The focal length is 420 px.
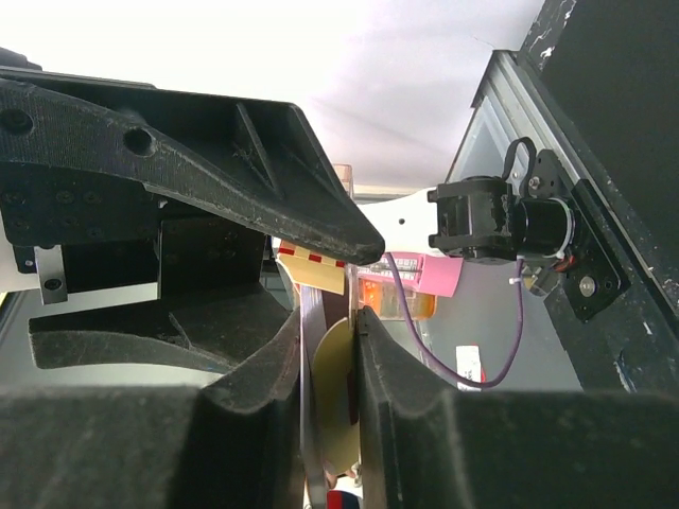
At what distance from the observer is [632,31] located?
369 mm

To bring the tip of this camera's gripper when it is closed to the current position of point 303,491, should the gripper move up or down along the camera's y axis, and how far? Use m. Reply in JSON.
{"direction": "down", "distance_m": 0.036}

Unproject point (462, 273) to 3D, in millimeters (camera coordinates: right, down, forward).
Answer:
(212, 25, 724)

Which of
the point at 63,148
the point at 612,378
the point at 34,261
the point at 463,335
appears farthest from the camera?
the point at 463,335

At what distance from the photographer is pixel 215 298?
19.3 centimetres

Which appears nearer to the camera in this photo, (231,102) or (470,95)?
(231,102)

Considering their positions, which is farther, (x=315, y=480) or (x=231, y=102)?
(x=231, y=102)

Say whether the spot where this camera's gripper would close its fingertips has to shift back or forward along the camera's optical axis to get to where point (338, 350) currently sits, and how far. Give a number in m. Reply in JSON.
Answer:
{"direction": "back", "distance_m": 0.037}

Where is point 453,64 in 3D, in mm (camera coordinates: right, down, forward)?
(171, -293, 622)

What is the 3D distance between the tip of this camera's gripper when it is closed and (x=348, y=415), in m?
0.043

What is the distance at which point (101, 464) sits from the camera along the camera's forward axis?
0.099ft

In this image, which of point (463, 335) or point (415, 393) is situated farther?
point (463, 335)

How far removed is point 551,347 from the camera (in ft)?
1.546

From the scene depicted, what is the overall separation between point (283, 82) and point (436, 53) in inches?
9.11

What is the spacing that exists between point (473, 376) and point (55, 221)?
2.099 ft

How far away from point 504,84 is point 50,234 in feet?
2.007

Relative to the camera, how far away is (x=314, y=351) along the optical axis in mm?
110

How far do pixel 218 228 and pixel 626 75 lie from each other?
1.305ft

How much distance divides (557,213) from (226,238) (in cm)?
36.2

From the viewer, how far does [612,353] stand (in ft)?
1.254

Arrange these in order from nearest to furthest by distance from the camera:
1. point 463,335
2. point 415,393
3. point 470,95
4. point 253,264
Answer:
1. point 415,393
2. point 253,264
3. point 470,95
4. point 463,335

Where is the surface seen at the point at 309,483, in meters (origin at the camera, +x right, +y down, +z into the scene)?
(-0.007, 0.053, 0.097)

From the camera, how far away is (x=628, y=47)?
373 millimetres

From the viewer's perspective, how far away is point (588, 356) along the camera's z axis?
1.351 feet

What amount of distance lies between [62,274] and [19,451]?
16.4cm

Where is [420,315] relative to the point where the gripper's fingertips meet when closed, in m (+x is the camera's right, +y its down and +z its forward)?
(0.165, 0.095, 0.697)

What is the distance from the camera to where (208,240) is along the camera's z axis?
0.610 ft
